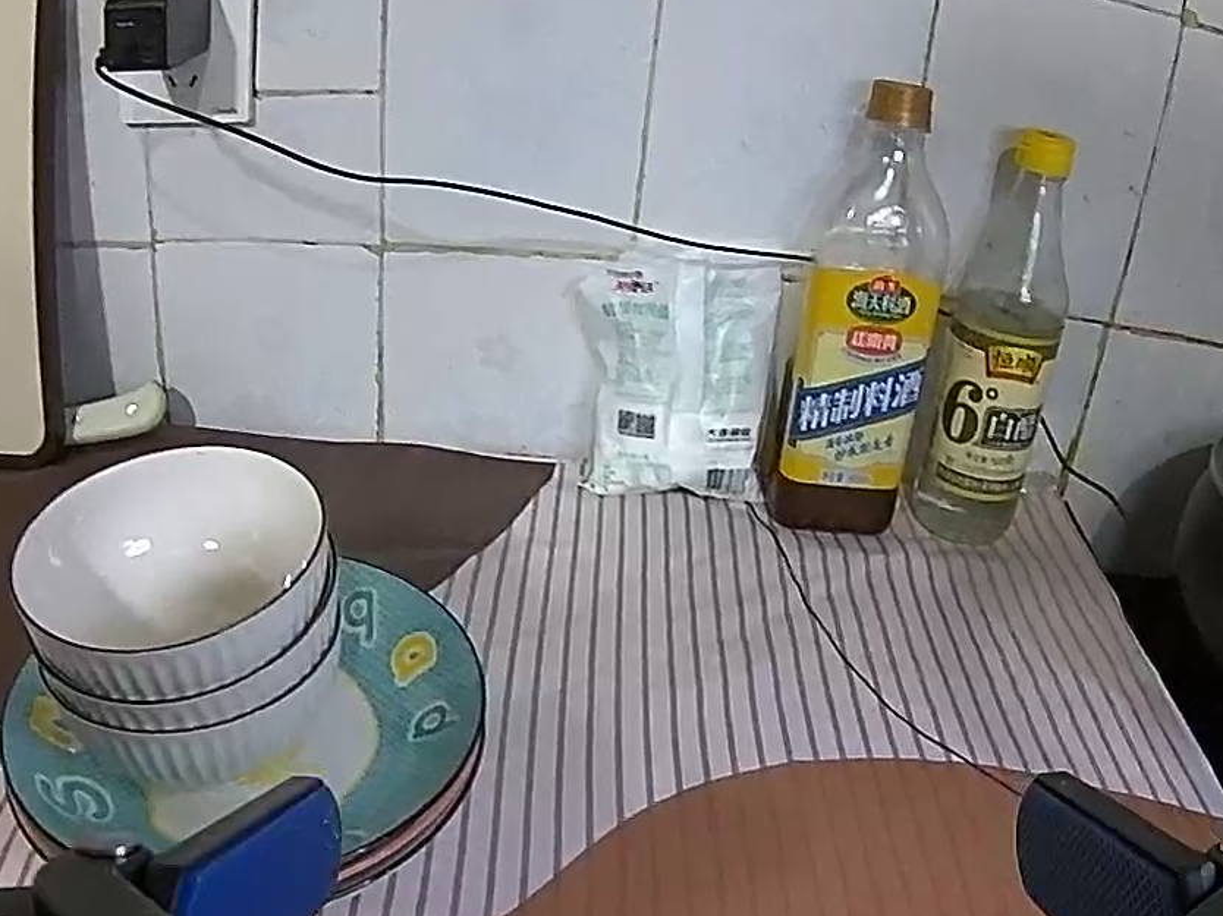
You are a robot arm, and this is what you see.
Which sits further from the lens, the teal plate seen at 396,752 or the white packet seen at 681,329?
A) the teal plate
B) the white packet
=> B
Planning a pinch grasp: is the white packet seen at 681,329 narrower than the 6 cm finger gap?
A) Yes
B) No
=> B
